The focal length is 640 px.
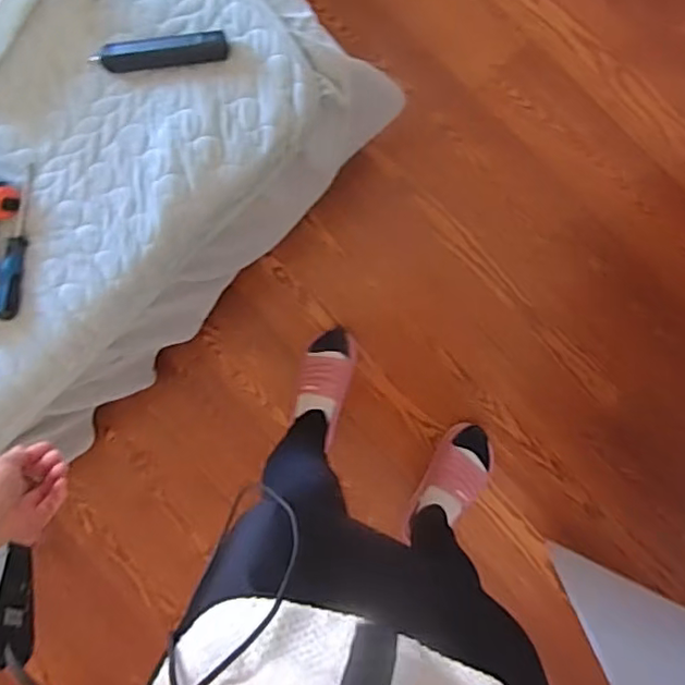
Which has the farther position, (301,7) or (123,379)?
(123,379)

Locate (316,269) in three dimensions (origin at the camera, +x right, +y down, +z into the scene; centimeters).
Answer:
(-5.2, -14.8, 121.5)

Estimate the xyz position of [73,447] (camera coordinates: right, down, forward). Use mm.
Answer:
(-495, 182, 1199)

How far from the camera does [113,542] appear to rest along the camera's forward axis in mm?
1311

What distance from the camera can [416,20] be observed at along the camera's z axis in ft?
3.71

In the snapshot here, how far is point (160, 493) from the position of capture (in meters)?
1.31

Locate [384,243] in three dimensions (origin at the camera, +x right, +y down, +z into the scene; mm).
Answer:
(80, -196, 1204)

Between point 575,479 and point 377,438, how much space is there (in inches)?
14.31

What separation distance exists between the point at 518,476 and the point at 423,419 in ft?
0.65

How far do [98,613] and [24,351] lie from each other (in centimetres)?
71.4

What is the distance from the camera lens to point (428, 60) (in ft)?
3.77

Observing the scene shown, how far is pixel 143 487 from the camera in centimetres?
130.5

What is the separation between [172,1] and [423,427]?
841 mm

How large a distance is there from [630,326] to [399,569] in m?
0.60

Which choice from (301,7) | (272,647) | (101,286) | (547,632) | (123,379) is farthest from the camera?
(547,632)

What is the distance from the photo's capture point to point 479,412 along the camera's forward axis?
48.14 inches

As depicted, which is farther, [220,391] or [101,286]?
[220,391]

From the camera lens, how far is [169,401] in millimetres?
1267

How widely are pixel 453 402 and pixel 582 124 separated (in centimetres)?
56.5

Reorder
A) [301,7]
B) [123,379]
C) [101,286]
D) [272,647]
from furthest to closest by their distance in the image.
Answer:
[123,379] → [101,286] → [301,7] → [272,647]

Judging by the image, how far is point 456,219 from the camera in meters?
1.18

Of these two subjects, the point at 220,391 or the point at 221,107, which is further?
the point at 220,391

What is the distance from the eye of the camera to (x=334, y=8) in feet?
3.75
